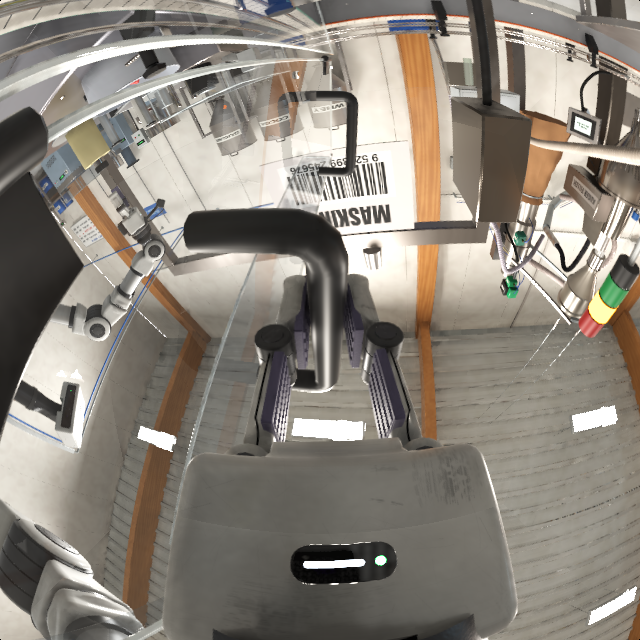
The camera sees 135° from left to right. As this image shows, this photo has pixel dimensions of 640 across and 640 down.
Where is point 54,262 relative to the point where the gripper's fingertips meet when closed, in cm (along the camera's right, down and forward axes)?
(-6.1, -0.7, -9.9)

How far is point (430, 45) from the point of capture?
1734 millimetres

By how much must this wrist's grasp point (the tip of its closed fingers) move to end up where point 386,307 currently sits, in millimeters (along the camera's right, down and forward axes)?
(1408, -260, 5519)

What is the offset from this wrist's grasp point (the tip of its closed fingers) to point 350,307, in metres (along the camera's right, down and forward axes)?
(0.010, 0.000, -0.018)

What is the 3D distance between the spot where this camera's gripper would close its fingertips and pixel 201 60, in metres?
0.803

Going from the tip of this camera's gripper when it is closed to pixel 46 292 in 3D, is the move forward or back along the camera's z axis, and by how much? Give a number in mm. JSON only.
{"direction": "back", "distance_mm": 100}

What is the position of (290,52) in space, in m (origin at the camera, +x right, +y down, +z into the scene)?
(-0.341, -3.090, 2.044)

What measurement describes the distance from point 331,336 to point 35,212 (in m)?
0.129

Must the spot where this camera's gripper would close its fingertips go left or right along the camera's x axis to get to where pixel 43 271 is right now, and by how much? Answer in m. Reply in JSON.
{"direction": "left", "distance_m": 0.061}

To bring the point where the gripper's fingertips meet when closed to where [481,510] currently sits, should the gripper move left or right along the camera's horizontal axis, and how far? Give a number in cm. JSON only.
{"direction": "right", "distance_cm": 3.0}

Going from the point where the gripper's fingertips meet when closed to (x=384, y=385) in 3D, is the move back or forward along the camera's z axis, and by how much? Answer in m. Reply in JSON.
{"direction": "back", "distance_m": 0.050}

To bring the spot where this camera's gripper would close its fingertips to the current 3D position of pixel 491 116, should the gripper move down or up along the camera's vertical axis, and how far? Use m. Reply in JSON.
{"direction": "up", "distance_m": 0.391}

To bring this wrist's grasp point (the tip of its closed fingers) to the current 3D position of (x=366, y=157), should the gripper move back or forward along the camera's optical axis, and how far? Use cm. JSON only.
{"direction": "forward", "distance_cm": 64.2}

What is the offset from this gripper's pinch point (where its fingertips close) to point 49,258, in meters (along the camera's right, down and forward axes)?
(-0.061, -0.008, -0.100)

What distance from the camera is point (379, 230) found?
3.339 feet

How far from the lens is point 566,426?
374.6 centimetres

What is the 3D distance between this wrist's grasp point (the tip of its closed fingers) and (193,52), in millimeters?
820

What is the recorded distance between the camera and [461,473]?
4.7 centimetres
